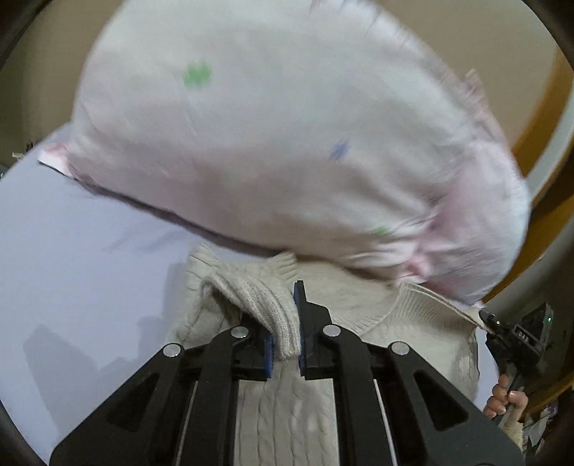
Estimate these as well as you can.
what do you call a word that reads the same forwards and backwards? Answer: it's called a palindrome, like "level".
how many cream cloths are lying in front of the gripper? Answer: there's one cream cloth.
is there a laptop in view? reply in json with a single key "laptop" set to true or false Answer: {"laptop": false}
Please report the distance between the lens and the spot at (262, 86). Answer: approx. 14.1 cm
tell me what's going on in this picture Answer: a cream-coloured cloth, maybe a piece of clothing, lies crumpled on a pale surface that looks like a bed, with a big whitish pillow with faded coloured prints behind it. black gripper parts with screws reach in from the bottom, and part of the cloth is bunched up near them. at the right edge there's a hand and another black device by the cloth.
